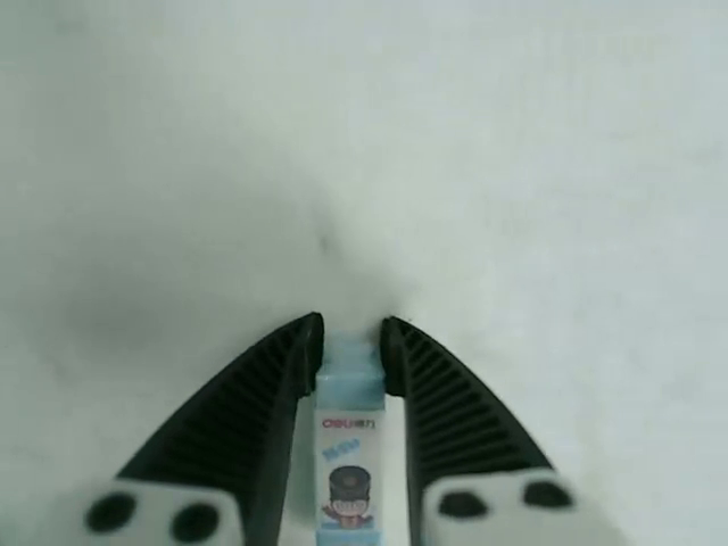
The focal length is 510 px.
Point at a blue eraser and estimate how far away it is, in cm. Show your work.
Location: (349, 445)
Opposite edges: (314, 439), (383, 441)
Size in pixels = √((383 - 314)² + (441 - 439)²) = 69 px
Real size ≈ 1.8 cm
Depth = focal length × real size / size in pixels = 510 × 1.8 / 69 = 13.3 cm
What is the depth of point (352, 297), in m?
0.170
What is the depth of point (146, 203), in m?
0.158
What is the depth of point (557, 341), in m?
0.181
